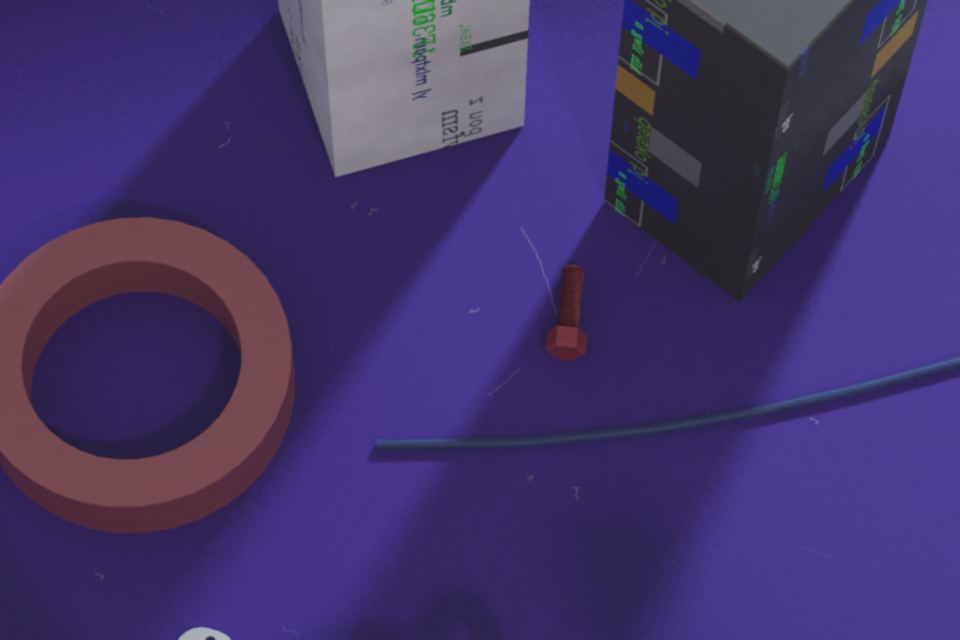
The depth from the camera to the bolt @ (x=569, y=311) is 98.5 centimeters.
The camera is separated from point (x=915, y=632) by 94.4 centimeters.
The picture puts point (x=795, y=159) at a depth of 93.1 centimeters.
